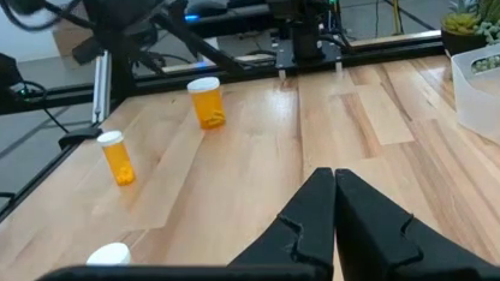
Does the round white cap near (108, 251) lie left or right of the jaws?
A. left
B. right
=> A.
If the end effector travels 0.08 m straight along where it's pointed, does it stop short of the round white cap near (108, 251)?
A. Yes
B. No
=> A.
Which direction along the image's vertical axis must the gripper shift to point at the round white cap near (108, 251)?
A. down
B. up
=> A.
